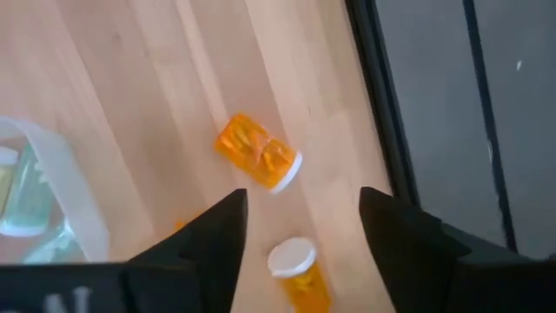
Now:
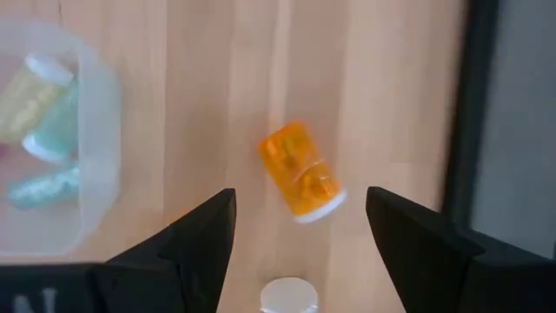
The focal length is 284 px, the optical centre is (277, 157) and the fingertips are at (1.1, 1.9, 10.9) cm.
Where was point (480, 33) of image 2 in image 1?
out of view
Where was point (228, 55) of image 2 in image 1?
[156, 76]
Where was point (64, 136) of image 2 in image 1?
[35, 208]
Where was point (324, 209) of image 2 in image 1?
[290, 175]
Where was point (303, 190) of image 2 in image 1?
[267, 166]
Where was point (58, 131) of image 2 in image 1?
[29, 206]
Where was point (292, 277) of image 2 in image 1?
[287, 239]
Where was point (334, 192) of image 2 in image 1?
[292, 158]
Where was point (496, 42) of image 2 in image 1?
out of view
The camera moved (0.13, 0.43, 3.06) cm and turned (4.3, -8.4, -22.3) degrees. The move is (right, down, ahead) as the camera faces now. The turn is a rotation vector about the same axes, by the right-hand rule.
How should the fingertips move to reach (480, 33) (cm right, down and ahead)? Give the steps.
Match in image 1: out of view, so can't triangulate
Depth ≈ 23.1 cm
Right of the camera ≈ 16.8 cm
Down from the camera ≈ -10.3 cm
From the fingertips = (right, down, depth) - fingertips = (16.8, -10.3, 23.1) - (1.1, 1.9, 10.9) = (15.7, -12.2, 12.2) cm
If I closed now, would that point be between the fingertips? no
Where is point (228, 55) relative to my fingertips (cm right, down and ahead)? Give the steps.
Match in image 1: (156, 76)
Lens distortion: small
With the camera's turn undone = (156, 76) rotated by (-4.3, 8.4, 22.3) degrees = (236, 72)
Shift in y = 72 - 55 = 17 px
Pixels from centre = 72 - 157 = -85 px
Depth = (focal length * move down - pixels from centre * move ahead) / shift = (284 * 0.43 - (-85) * 3.06) / 17 = (122.12 - (-260.1)) / 17 = 382.22 / 17 = 22.5 cm
Right of the camera = (x - centre x) * depth / focal length = (228 - 277) * 22.5 / 284 = -3.9 cm
Down from the camera = (y - centre y) * depth / focal length = (55 - 157) * 22.5 / 284 = -8.1 cm
From the fingertips = (right, down, depth) - fingertips = (-3.9, -8.1, 22.5) - (1.1, 1.9, 10.9) = (-5.0, -10.0, 11.6) cm
If I closed now, would that point be between the fingertips? no
